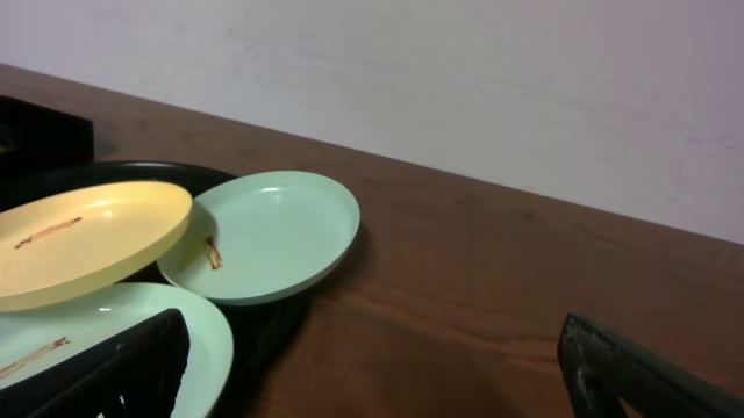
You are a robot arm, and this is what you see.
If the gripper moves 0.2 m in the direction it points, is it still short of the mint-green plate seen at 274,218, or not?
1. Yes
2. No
1.
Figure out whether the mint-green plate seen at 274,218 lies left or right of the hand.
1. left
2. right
1.
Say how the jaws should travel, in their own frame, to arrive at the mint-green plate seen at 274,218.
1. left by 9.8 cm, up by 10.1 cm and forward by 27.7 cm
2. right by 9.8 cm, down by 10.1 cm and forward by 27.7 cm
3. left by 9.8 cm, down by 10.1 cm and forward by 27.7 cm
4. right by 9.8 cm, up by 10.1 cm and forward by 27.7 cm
3.
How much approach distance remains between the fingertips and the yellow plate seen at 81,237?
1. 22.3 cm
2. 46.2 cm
1.
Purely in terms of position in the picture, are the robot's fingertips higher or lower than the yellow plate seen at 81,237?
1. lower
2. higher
1.
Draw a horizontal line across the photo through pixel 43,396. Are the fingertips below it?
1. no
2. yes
1.
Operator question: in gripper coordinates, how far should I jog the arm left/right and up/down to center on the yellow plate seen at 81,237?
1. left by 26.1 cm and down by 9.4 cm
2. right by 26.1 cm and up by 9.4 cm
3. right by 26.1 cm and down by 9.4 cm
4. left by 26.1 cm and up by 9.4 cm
1.
